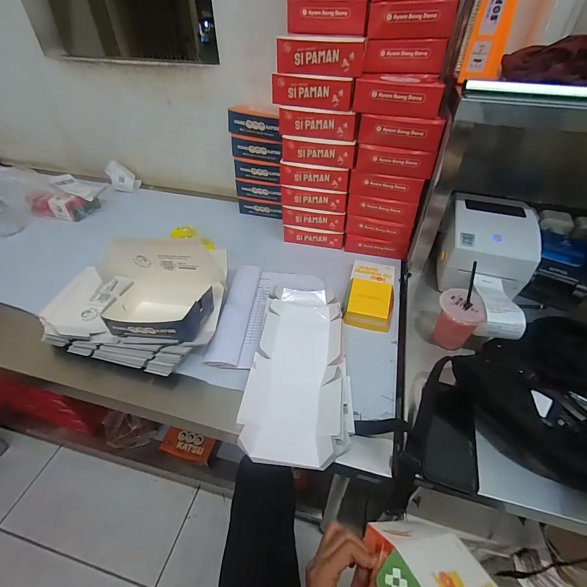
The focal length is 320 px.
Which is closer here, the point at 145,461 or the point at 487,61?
the point at 487,61

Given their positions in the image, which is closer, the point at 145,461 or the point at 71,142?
the point at 145,461

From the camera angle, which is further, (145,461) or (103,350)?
(145,461)

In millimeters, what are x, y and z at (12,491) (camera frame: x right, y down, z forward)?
(-1037, 730, 1219)

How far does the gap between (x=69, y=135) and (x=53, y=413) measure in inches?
43.14

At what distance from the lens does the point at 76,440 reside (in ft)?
4.094

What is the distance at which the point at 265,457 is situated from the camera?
503 millimetres

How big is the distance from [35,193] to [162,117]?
0.482 meters

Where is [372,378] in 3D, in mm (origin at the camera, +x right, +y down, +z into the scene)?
(156, 167, 627)

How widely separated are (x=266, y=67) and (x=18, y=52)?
927 mm

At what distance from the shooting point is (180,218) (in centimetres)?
108.4

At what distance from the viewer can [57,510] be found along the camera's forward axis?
1212mm

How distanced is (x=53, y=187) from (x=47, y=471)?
1076 mm

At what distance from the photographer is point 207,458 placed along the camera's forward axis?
1.076 m

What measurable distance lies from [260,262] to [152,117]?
0.687m

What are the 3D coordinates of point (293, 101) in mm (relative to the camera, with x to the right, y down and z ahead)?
(1, -432, 700)

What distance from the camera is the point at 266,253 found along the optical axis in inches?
37.71

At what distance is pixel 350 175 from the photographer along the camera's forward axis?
0.779m

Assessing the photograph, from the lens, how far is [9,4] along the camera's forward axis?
3.275 feet

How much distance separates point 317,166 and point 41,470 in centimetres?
152.6

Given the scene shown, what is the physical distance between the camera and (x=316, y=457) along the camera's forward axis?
19.77 inches
